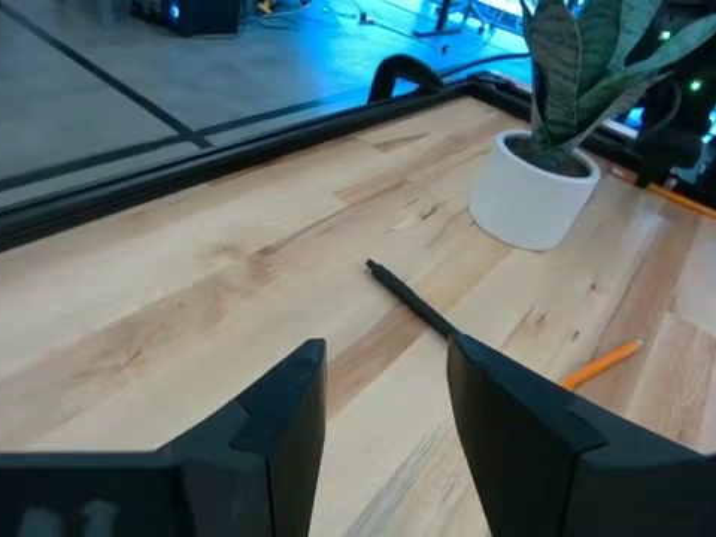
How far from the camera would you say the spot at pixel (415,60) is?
~0.67 m.
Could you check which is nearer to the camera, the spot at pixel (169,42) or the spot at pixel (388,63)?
The spot at pixel (388,63).
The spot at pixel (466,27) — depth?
~5.12 m.
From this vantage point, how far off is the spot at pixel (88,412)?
~0.24 m.
